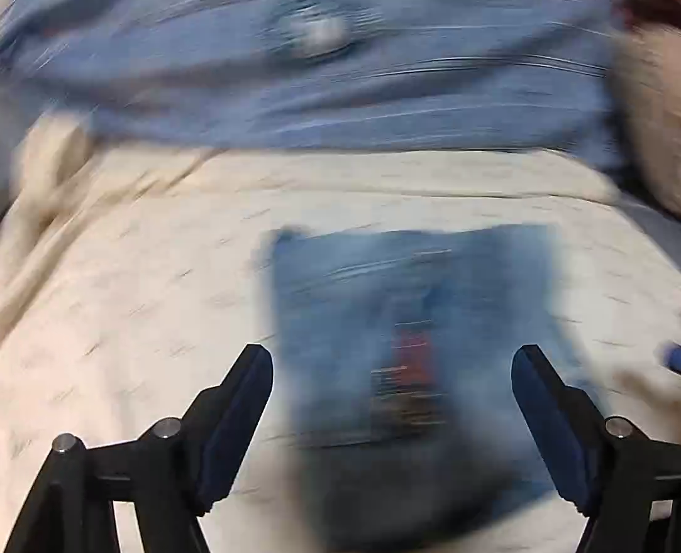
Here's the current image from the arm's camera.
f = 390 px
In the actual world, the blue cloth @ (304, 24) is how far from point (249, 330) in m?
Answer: about 0.397 m
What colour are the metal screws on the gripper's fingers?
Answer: The screws are silver-grey.
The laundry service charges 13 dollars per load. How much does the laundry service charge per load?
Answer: It charges 13 dollars per load.
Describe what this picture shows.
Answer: A blurry view past two dark gripper fingers shows a blue denim-like cloth with a reddish patch lying on a cream cover, with more blue fabric behind it.
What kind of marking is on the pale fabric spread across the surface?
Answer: It has small, thin dark marks scattered across it.
